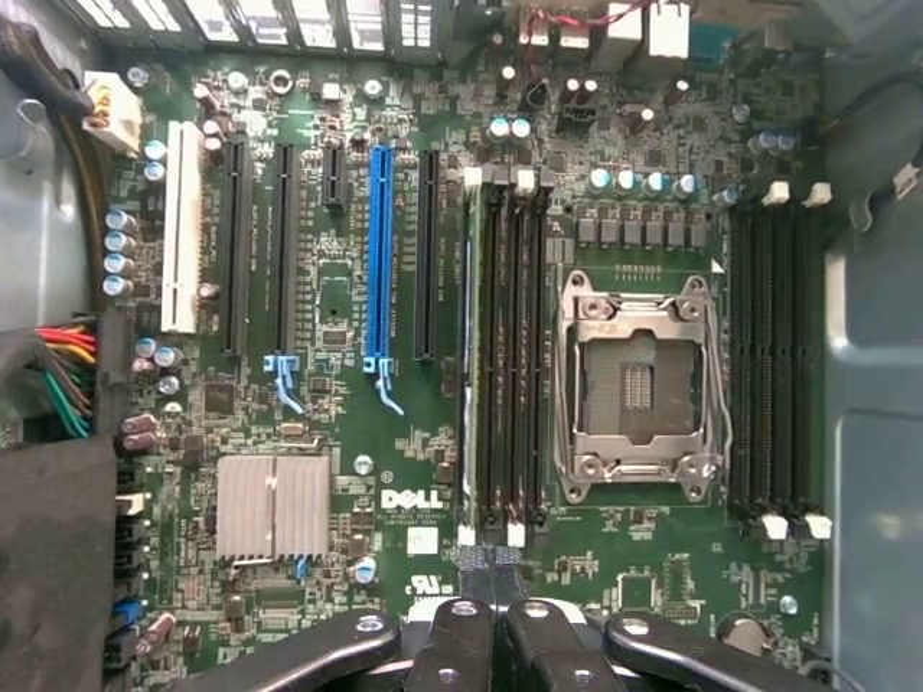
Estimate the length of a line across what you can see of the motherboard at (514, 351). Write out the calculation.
True size ≈ 30.1 cm
Edge pixels: (133, 365), (817, 340)
Size in the image = √((817 - 133)² + (365 - 340)²) = 684 px
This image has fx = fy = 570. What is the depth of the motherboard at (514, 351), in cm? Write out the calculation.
Distance from the camera = focal length · true size / size in the image = 570 · 30.1 / 684 = 25.1 cm
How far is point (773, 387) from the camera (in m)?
0.260
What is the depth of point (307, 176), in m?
0.247
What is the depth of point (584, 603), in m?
0.252
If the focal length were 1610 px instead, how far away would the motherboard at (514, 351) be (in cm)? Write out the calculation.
Distance from the camera = focal length · true size / size in the image = 1610 · 30.1 / 684 = 70.8 cm
